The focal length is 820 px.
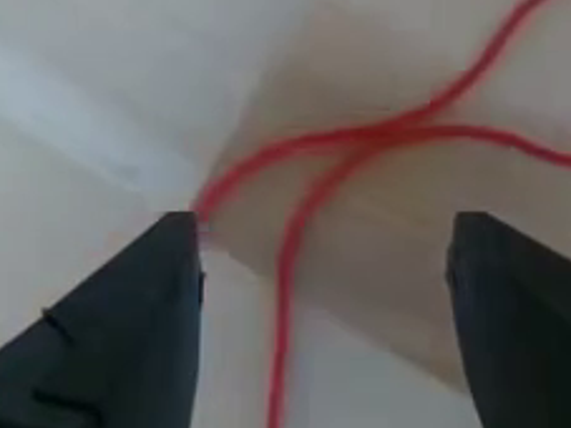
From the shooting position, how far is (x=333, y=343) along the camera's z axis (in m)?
0.13

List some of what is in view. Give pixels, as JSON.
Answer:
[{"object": "single red band", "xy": [471, 122]}]

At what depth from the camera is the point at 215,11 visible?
4.97 inches

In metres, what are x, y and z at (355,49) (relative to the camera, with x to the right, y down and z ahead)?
(0.011, -0.026, 0.126)

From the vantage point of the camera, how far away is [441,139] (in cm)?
12.8

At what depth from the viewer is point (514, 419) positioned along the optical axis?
9.3cm

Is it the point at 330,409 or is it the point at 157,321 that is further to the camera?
the point at 330,409

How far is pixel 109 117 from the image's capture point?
0.13 meters

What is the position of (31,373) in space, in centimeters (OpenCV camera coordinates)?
(-2.0, 1.2, 6.5)

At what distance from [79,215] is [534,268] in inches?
2.91

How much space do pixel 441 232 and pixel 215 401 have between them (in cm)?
4.5

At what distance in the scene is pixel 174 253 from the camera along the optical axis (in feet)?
0.29

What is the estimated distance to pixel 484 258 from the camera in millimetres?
97

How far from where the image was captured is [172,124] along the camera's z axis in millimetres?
129

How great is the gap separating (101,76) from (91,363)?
7.2 centimetres

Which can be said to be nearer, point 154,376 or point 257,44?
point 154,376

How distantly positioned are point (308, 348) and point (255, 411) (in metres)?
0.01
